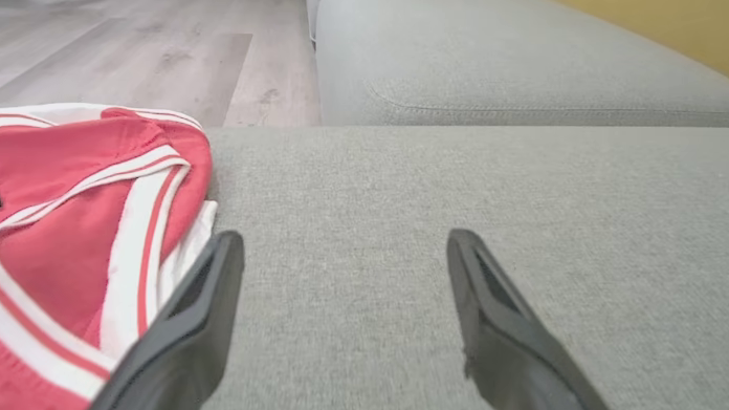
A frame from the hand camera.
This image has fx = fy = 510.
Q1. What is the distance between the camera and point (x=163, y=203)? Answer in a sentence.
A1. The depth at point (x=163, y=203) is 10.2 inches.

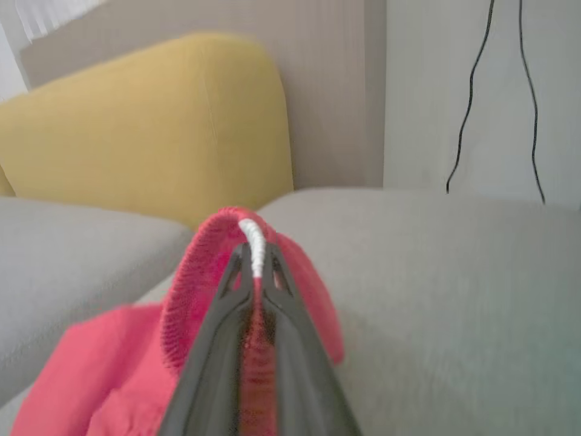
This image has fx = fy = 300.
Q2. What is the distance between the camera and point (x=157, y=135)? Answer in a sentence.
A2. The depth at point (x=157, y=135) is 23.1 inches.

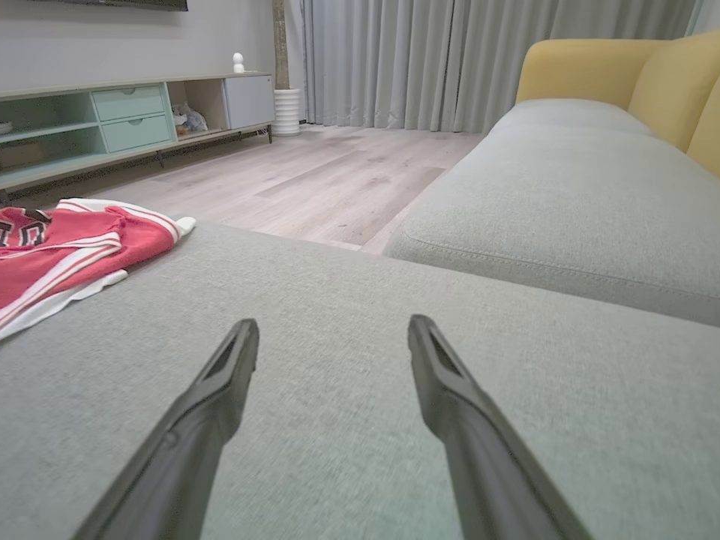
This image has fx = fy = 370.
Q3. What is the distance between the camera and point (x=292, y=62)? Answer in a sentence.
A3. The depth at point (x=292, y=62) is 141.5 inches.

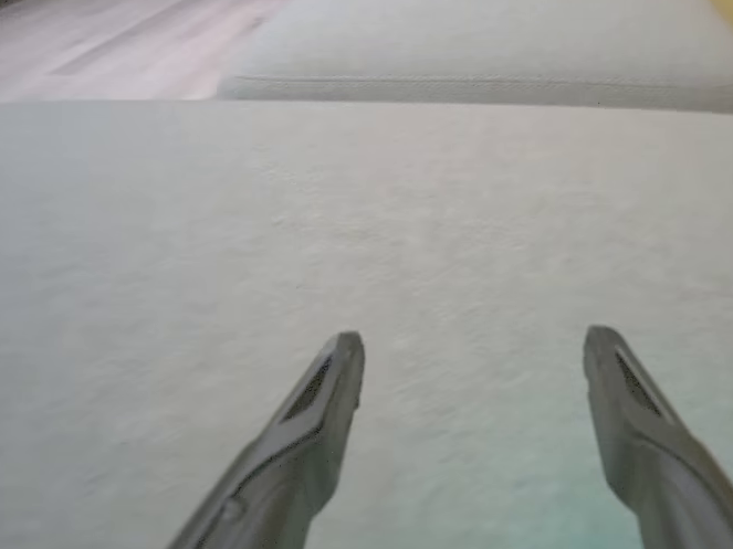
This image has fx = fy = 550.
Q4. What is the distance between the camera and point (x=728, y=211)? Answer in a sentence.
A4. The depth at point (x=728, y=211) is 8.5 inches.

